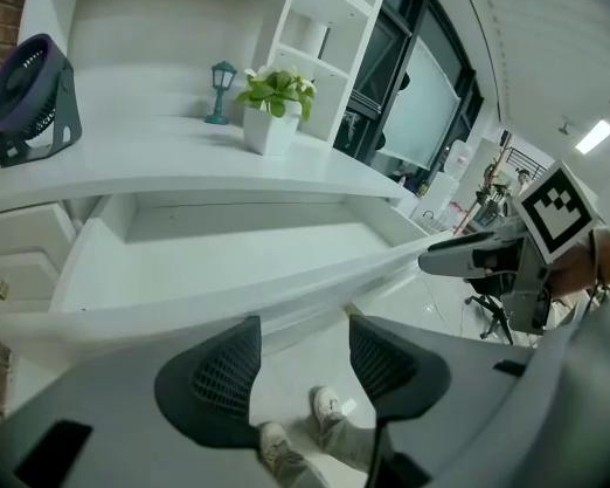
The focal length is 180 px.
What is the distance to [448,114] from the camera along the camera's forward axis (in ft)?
5.669

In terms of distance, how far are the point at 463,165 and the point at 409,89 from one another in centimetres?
116.7

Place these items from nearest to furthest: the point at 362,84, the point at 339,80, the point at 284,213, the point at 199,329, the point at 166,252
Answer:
the point at 199,329, the point at 166,252, the point at 284,213, the point at 339,80, the point at 362,84

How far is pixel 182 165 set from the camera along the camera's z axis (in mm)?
160

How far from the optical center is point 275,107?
202mm

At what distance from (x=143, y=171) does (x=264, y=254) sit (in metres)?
0.164

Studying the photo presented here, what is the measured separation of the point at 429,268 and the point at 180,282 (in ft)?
0.896

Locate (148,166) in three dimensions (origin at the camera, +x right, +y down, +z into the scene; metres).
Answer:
(-0.165, -0.078, 0.139)

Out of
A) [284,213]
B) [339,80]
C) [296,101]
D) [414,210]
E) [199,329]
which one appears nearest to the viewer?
[199,329]

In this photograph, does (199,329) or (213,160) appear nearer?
(199,329)

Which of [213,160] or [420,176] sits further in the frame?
[420,176]

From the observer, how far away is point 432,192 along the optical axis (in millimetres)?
1947

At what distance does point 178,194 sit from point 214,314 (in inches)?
8.64

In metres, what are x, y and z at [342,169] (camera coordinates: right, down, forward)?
(0.080, -0.156, 0.346)

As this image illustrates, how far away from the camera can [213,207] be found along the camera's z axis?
0.255 meters

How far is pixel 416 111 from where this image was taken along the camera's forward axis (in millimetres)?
1472

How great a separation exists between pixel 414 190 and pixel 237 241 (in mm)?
2726

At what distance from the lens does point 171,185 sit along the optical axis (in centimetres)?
14.2

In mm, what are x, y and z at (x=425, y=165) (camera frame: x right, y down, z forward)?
(1879, -1182, 2274)

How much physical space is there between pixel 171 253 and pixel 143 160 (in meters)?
0.112

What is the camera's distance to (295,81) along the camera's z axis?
0.650ft

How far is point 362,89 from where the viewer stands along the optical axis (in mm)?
1231

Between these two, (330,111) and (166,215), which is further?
(330,111)
